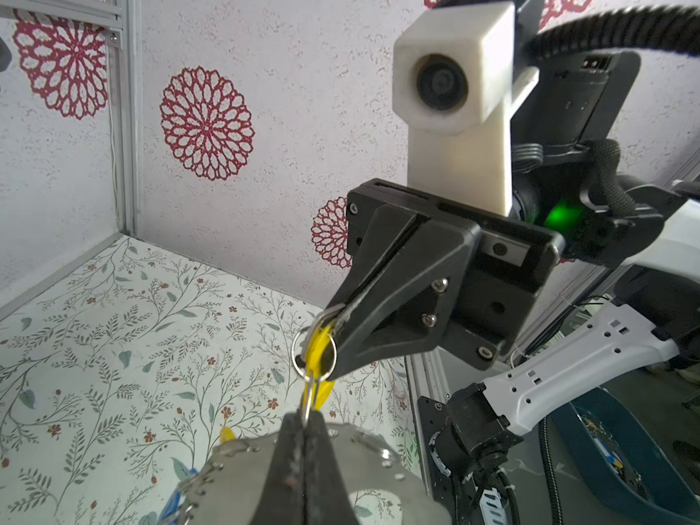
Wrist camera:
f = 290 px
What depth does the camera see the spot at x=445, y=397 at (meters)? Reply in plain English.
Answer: I'd estimate 0.638 m.
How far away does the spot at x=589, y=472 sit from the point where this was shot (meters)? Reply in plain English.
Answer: It's roughly 0.613 m from the lens.
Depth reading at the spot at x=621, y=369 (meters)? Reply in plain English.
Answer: That's 0.399 m.
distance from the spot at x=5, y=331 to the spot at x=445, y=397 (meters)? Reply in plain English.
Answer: Estimated: 0.776 m.
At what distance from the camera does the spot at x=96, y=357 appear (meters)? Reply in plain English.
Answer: The camera is 0.403 m from the spot at x=96, y=357.
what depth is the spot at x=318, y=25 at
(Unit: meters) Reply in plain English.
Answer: It's roughly 0.500 m from the lens.
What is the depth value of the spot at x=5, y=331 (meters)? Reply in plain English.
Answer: The depth is 0.369 m.
